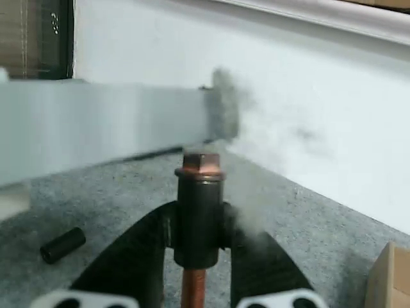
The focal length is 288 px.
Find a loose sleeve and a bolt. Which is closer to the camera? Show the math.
Loose sleeve: pixel (63, 244), depth: about 25.3 cm
Bolt: pixel (202, 163), depth: about 10.5 cm
Comparison: 10.5 < 25.3
Closer to the camera: bolt
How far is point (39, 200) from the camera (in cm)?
30.9
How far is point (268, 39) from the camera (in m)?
0.443
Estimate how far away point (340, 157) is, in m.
0.433
